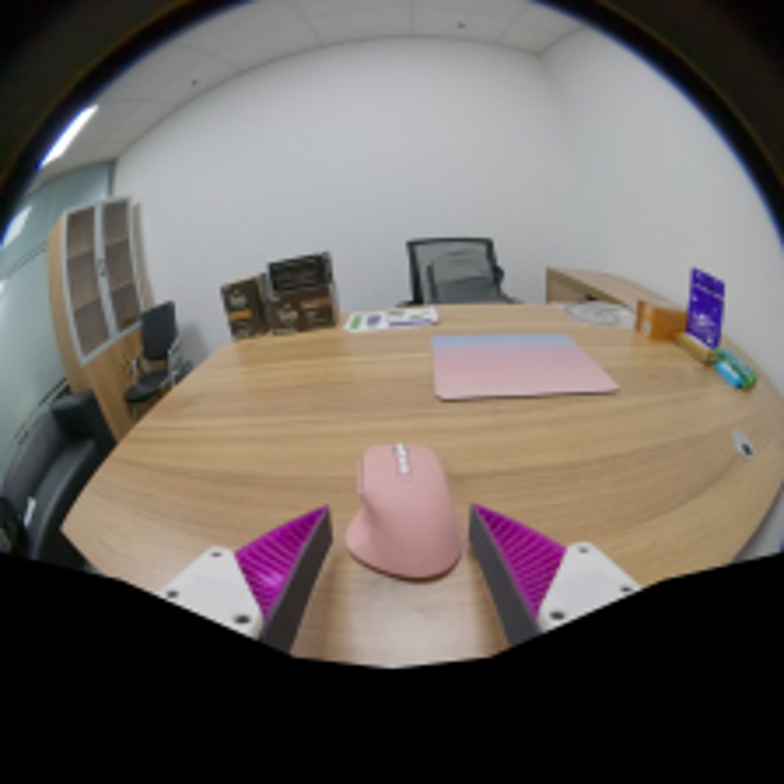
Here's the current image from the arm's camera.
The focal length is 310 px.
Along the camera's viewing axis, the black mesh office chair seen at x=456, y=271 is 1259 mm out.
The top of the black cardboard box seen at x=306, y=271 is 164 mm above the work surface.
